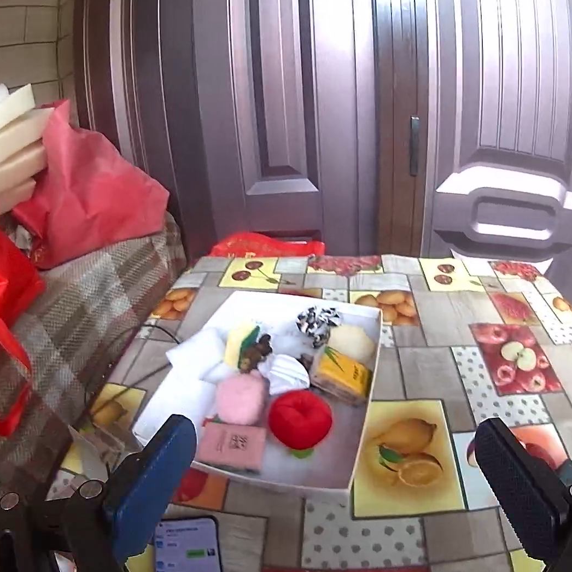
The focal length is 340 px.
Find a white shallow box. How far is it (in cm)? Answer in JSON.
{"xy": [371, 386], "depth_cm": 39.8}
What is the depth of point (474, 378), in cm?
45.5
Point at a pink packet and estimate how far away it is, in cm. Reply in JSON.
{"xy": [233, 445], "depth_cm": 33.4}
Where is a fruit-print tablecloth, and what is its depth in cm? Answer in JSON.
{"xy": [448, 528], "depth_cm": 28.5}
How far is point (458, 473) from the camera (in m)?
0.337
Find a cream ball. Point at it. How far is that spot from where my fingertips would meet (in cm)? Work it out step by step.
Where the fingertips would meet: pixel (334, 417), depth ≈ 13.1 cm
Cream ball: pixel (350, 343), depth ≈ 47.3 cm
Ahead = object depth − fingertip depth = 47.3 − 13.1 = 34.2 cm
Right of the fingertips ≈ 2.2 cm
Down from the fingertips ≈ -1.6 cm
Distance = √(ahead² + right² + down²) = √(34.2² + 2.2² + (-1.6)²) = 34.3 cm
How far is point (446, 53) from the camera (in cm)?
62.3
